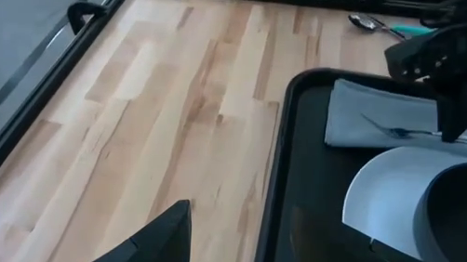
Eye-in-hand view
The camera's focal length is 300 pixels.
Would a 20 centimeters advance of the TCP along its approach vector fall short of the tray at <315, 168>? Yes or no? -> yes
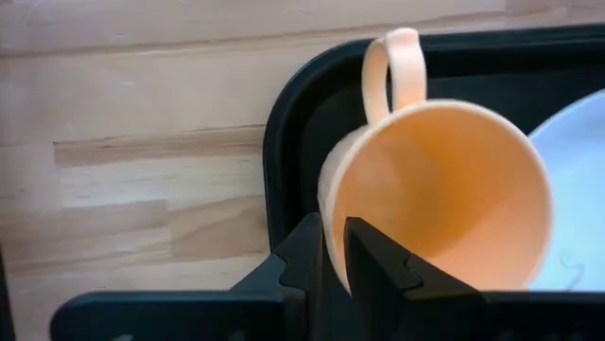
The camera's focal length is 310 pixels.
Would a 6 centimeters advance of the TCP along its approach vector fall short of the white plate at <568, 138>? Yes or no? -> yes
